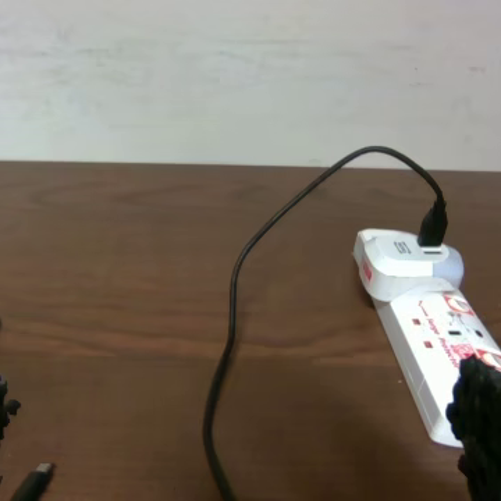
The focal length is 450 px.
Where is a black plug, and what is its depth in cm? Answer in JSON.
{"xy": [434, 223], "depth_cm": 32.3}
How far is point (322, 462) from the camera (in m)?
0.252
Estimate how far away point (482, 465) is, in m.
0.083
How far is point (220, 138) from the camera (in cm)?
58.1
